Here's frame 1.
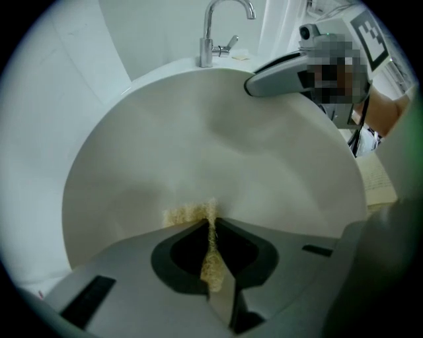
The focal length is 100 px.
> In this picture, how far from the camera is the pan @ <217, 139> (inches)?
5.9 in.
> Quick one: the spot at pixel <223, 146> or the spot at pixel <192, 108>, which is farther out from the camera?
The spot at pixel <223, 146>.
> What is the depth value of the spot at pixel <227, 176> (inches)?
5.5 in.
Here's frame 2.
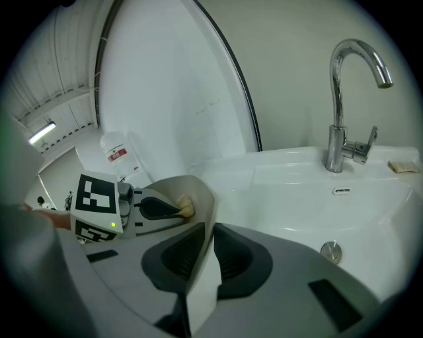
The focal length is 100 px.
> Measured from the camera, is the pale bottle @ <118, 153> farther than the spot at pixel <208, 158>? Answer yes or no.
Yes.
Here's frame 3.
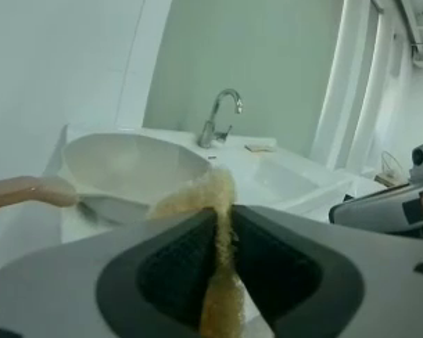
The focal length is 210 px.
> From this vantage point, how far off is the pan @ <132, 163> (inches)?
21.2 in.
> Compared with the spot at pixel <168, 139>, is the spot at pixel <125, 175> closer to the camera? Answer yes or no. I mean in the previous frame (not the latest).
No.
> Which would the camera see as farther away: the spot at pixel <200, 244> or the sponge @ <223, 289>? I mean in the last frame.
The sponge @ <223, 289>.
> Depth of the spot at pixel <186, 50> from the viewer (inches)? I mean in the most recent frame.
32.3 in.
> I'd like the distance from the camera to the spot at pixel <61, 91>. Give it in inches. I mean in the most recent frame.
20.9 in.
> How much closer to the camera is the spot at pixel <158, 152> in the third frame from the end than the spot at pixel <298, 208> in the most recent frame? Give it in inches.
18.1 in.
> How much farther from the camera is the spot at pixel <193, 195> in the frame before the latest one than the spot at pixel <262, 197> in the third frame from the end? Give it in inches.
3.2 in.
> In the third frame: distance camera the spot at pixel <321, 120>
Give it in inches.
70.9 in.
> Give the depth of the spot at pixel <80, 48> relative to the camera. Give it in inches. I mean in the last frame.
19.7 in.
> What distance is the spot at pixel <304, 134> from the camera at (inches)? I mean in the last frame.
66.9 in.
